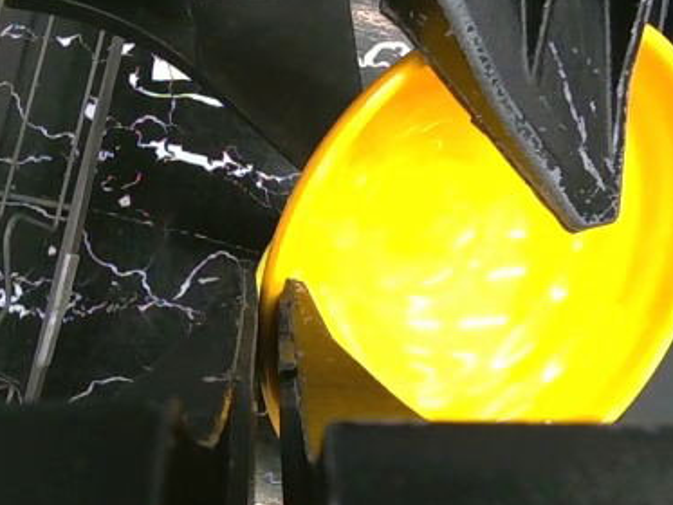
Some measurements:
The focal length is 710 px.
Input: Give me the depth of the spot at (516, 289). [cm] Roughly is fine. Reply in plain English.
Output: The estimated depth of the spot at (516, 289) from the camera is 18 cm.
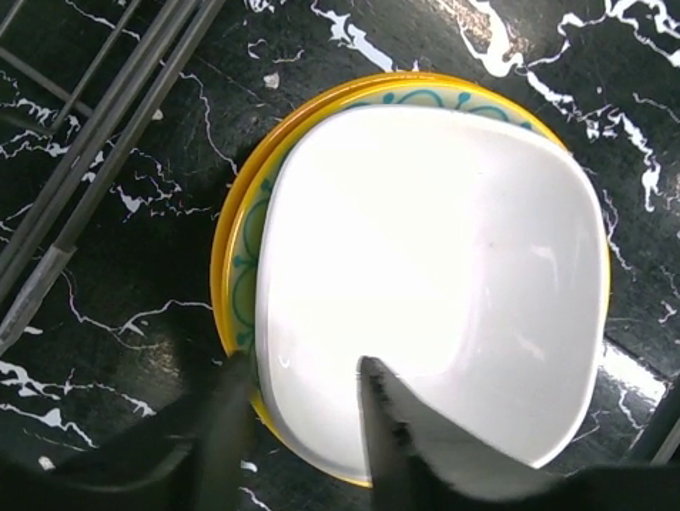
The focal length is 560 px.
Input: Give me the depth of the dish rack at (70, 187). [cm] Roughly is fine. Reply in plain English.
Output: The estimated depth of the dish rack at (70, 187) from the camera is 22 cm.
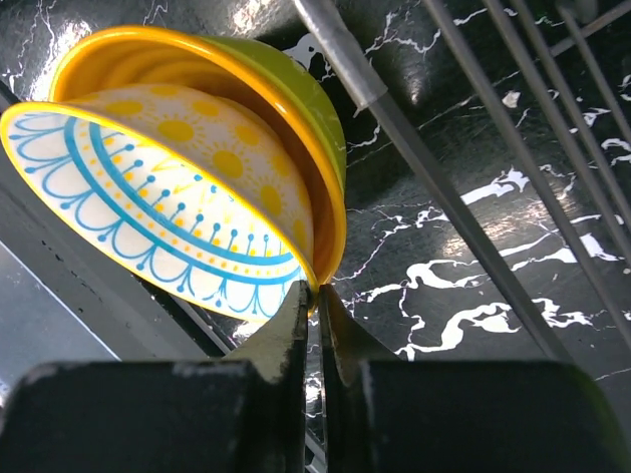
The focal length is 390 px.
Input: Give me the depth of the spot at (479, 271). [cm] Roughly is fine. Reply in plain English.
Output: The estimated depth of the spot at (479, 271) from the camera is 21 cm.
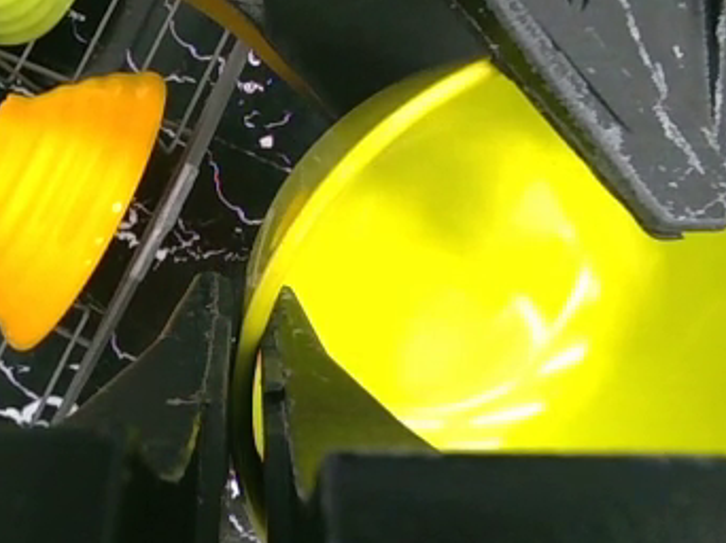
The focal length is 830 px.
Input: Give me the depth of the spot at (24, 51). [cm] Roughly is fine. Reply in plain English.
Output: The estimated depth of the spot at (24, 51) from the camera is 41 cm.
